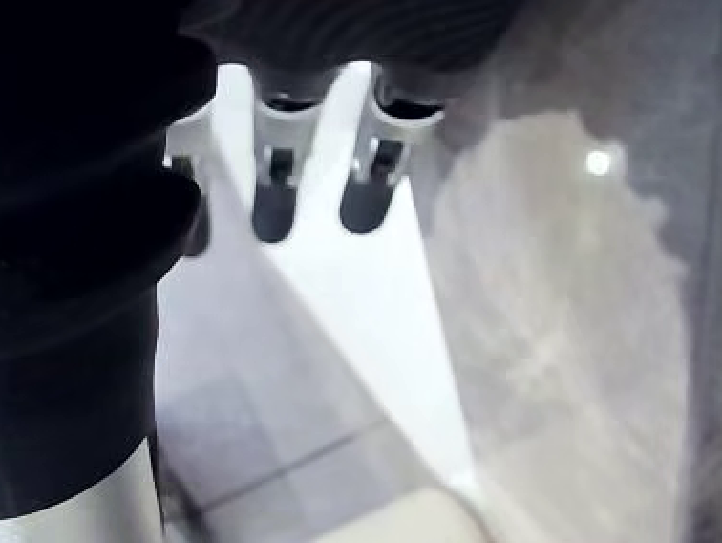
the point at (682, 350) distance from lens: 4.6in.
the point at (442, 354) distance from lens: 9.6in.
the point at (249, 442) distance from lens: 28.9in.
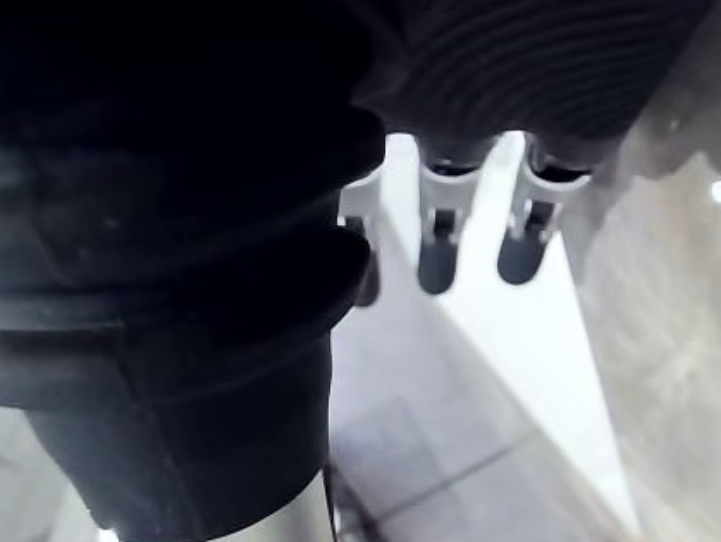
the point at (682, 67) distance from lens: 3.7in.
the point at (100, 468) distance from lens: 2.5in.
the point at (183, 475) distance from lens: 2.5in.
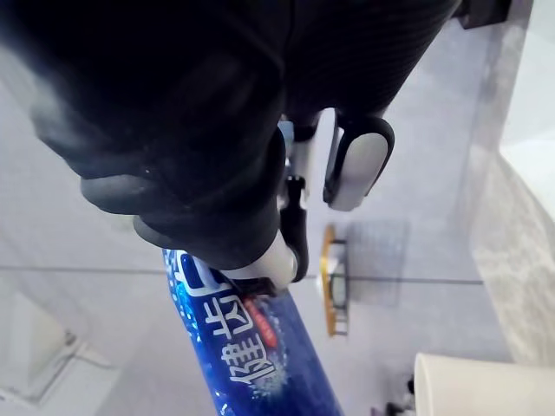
the point at (307, 341) distance from lens: 5.2in.
the point at (444, 49) distance from lens: 13.9in.
the point at (196, 203) distance from lens: 2.6in.
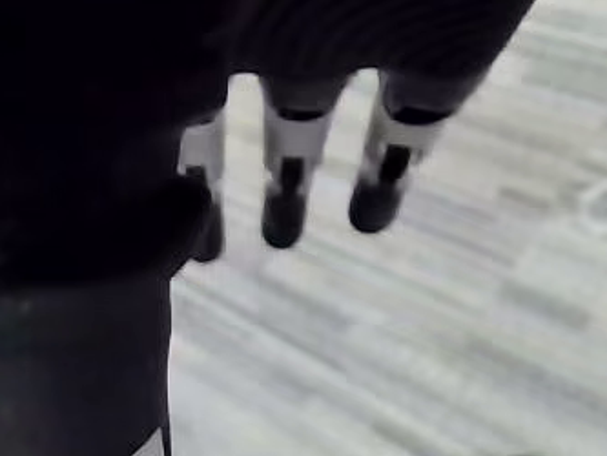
the point at (350, 279) distance from lens: 24.6in.
the point at (338, 385) distance from lens: 22.8in.
the point at (256, 59) distance from lens: 3.1in.
